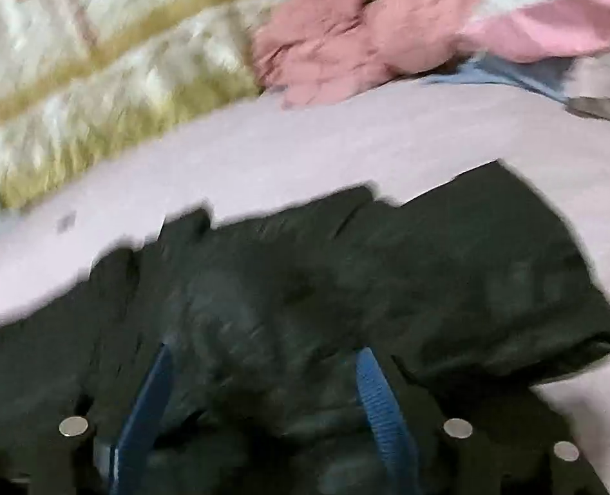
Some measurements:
(1) For this image, determine the depth of the crumpled pink quilt seen at (366, 17). Use centimeters. Digits only.
Solution: 80
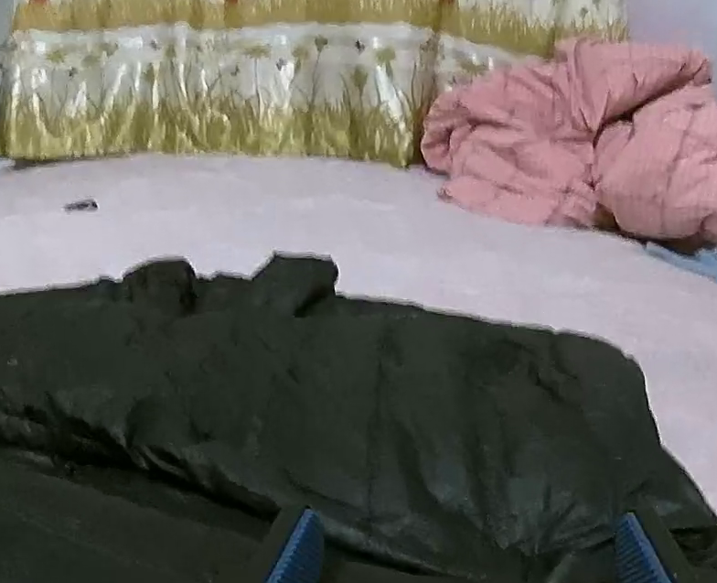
(2) For this image, determine the depth of the surface at (564, 253). Use centimeters. Digits only.
Solution: 69
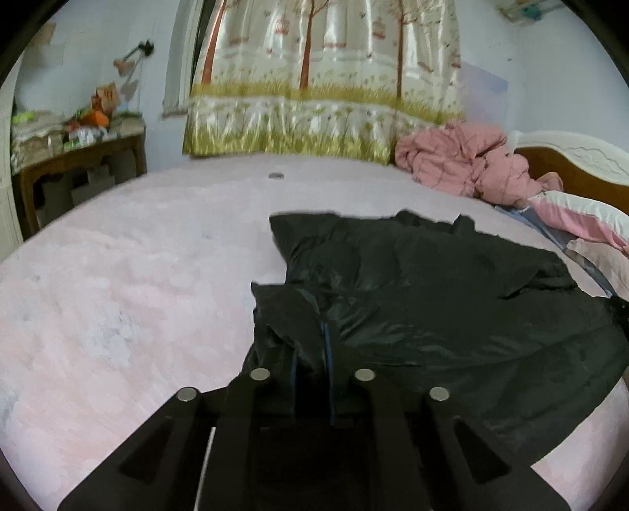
(3) For this image, determine the depth of the crumpled pink blanket seen at (464, 164). Use centimeters. Digits only.
Solution: 87
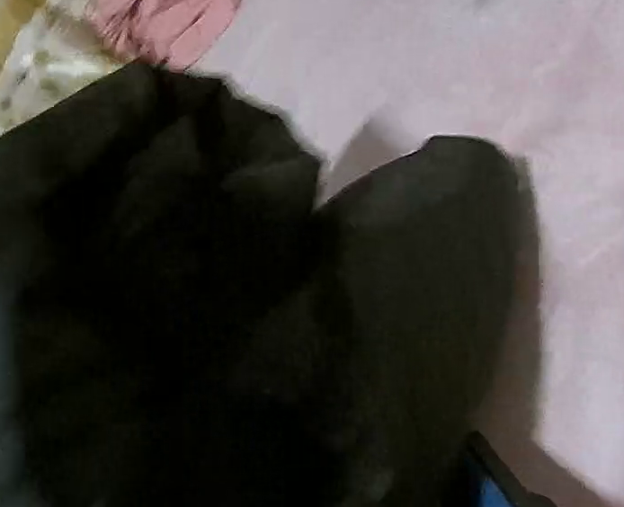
(4) For this image, determine the depth of the surface at (412, 490). Use centimeters. Digits only.
Solution: 10
